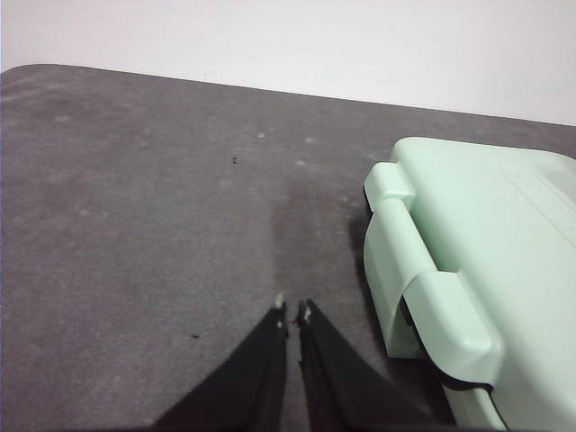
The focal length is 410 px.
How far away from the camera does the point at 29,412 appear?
200 millimetres

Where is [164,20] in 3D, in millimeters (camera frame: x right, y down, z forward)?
(-196, -295, 617)

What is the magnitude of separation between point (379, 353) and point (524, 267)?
10.1 centimetres

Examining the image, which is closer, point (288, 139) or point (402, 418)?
point (402, 418)

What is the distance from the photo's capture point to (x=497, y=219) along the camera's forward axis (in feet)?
0.802

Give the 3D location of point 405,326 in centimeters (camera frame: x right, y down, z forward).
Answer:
(6.3, 6.3, 23.3)

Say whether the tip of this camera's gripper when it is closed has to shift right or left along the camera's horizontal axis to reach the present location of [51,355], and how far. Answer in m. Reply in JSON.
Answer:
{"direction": "left", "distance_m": 0.136}

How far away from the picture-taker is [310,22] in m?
0.631

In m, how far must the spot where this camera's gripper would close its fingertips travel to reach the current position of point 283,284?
0.178

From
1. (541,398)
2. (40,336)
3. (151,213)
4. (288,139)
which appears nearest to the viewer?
(541,398)

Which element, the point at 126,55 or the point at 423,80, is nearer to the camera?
the point at 126,55

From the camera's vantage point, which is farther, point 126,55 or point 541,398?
point 126,55

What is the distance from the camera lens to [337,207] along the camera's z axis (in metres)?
0.401

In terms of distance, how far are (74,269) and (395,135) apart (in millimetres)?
452

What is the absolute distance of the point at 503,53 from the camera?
0.674 meters

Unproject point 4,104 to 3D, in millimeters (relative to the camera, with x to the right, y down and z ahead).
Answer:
(-350, -134, 492)

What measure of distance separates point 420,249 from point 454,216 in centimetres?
3.1

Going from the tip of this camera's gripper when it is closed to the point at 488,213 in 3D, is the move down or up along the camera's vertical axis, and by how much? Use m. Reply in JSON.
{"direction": "up", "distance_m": 0.031}

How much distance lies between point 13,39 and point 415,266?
69.7 cm

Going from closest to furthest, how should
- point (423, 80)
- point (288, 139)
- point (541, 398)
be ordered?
1. point (541, 398)
2. point (288, 139)
3. point (423, 80)

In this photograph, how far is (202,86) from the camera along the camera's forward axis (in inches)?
25.78

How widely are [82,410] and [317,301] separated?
6.04 inches

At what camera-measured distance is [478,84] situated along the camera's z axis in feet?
2.305

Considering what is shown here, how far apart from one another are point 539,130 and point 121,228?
68.8 cm

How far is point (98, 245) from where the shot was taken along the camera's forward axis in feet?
1.010

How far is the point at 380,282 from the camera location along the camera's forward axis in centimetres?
26.0

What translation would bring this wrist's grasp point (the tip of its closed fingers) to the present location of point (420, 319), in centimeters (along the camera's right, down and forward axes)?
(6.0, 2.0, 7.7)
